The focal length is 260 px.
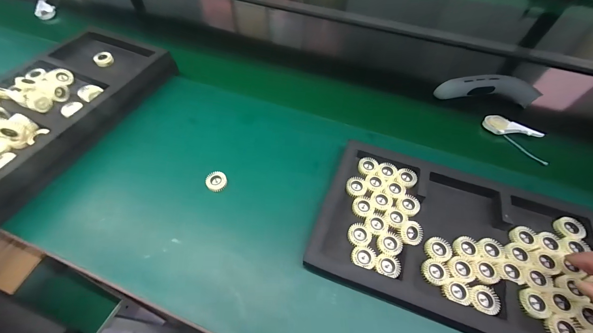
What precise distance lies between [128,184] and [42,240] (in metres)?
0.129

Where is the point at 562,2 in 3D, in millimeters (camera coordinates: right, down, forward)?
(798, -493, 767)

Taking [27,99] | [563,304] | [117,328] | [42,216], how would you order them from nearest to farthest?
[563,304] < [42,216] < [27,99] < [117,328]

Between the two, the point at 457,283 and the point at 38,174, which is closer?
the point at 457,283

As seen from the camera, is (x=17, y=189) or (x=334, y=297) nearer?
(x=334, y=297)

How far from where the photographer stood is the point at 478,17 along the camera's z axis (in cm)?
120.1

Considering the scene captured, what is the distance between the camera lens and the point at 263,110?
1.765ft

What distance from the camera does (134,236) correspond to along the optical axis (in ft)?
1.215

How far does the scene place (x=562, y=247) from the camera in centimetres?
32.3

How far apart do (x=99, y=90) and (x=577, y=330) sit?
28.85 inches

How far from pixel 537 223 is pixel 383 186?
21.4 centimetres

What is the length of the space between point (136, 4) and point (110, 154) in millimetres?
1603

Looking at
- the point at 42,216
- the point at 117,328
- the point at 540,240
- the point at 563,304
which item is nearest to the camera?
the point at 563,304

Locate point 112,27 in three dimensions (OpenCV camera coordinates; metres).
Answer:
(-1.109, -0.836, 1.541)

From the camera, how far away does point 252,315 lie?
0.322 meters

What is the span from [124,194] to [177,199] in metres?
0.087

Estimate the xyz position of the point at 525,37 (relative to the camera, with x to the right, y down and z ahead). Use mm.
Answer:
(794, -448, 886)

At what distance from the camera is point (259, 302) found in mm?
330

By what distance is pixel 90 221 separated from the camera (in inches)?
14.93

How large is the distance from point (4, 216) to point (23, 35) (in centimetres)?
71.3

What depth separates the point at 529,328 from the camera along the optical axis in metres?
0.283

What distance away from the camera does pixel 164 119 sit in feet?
1.577
